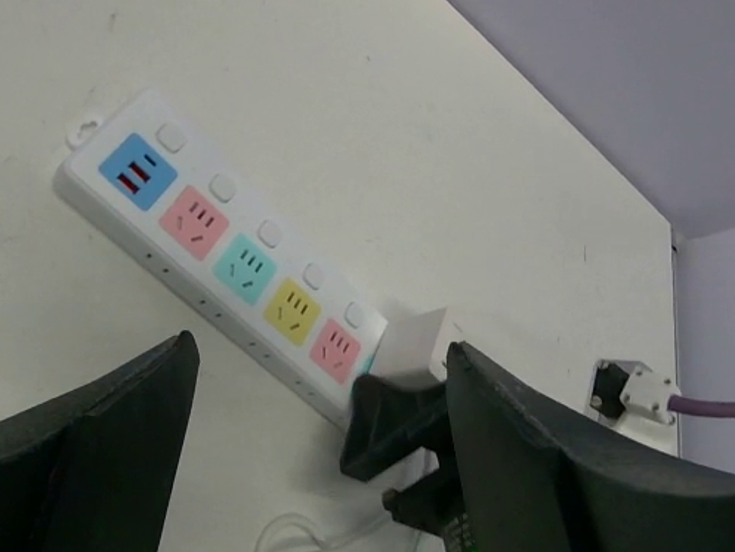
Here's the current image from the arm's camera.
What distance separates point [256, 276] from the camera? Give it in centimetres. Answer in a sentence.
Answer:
As far as I can tell, point [256, 276] is 35.9 centimeters from the camera.
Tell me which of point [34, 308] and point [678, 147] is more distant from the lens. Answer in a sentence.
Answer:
When point [34, 308] and point [678, 147] are compared by camera distance, the farther is point [678, 147].
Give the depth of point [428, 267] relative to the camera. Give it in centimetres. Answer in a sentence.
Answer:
Point [428, 267] sits 51.1 centimeters from the camera.
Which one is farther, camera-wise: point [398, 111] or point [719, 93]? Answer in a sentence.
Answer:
Out of point [398, 111] and point [719, 93], the one further from the camera is point [719, 93].
